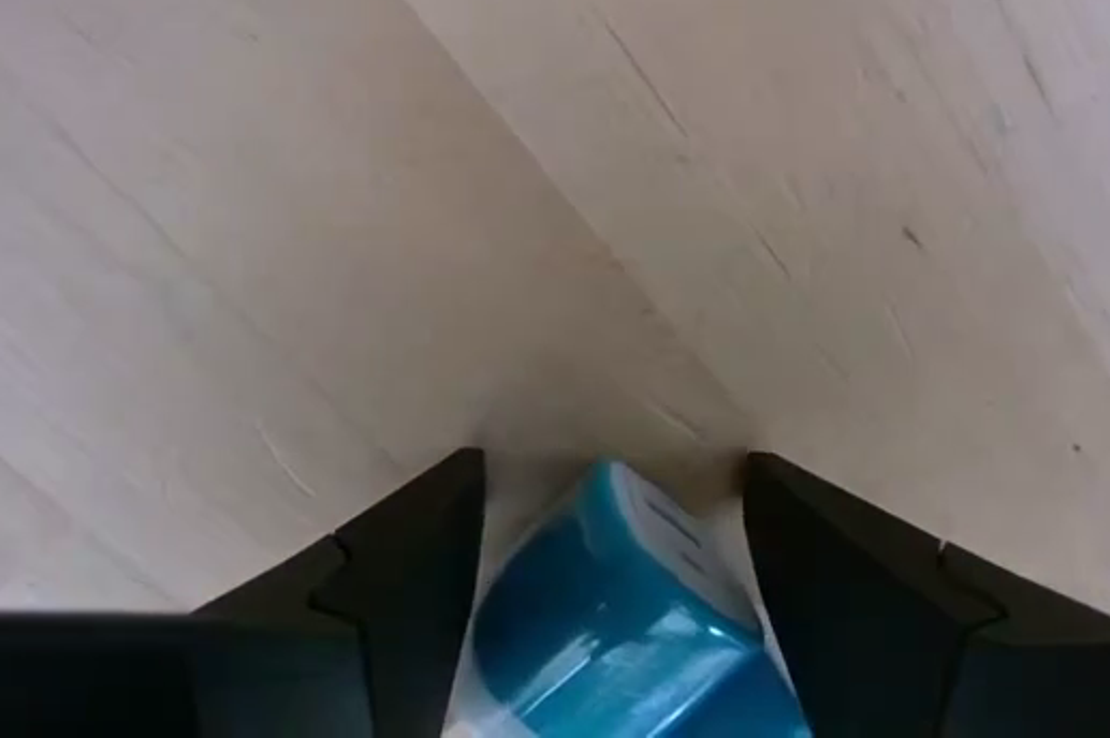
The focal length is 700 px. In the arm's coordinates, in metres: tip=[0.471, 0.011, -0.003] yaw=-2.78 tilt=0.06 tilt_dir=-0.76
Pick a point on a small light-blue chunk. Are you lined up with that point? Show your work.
Small light-blue chunk: pixel (610, 608)
Where the gripper would land: (611, 479)
Offset right in the picture ≈ -0.002 m
Offset up in the picture ≈ -0.006 m
Picture right, in the arm's axes = (cos(yaw), sin(yaw)) = (cos(-2.78), sin(-2.78)) = (-0.935, -0.354)
Picture up, in the arm's axes = (-sin(yaw), cos(yaw)) = (0.354, -0.935)
Move = offset right × picture right + offset up × picture up = -0.002 × (-0.935, -0.354) + (-0.006) × (0.354, -0.935) = (0.000, 0.006) m
Target = tip + move = (0.471, 0.011) + (0.000, 0.006) = (0.471, 0.017) m
Distance to move = √(0.000² + 0.006²) = 0.006 m
Lined up (within 0.02 m)? 0.006 < 0.02, so yes
